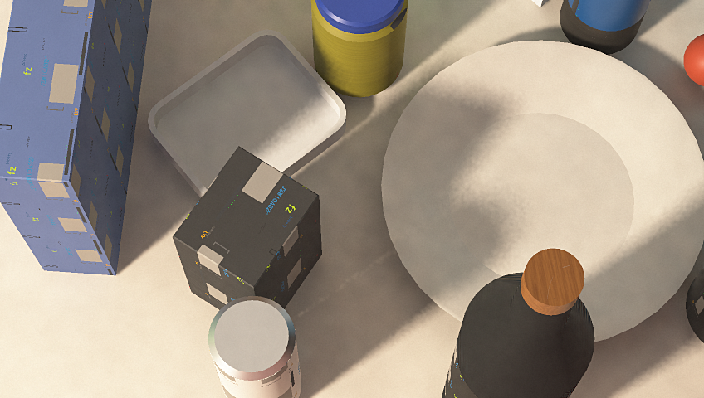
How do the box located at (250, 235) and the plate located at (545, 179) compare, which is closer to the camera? The box.
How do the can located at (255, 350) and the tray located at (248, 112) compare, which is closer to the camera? The can.
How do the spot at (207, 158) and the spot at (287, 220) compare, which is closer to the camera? The spot at (287, 220).
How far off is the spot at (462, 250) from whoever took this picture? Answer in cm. 105.5 cm.
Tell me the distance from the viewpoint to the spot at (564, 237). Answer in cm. 106.1 cm.
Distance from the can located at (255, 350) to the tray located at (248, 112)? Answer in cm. 25.0 cm.
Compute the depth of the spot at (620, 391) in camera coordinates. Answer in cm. 102.7 cm.
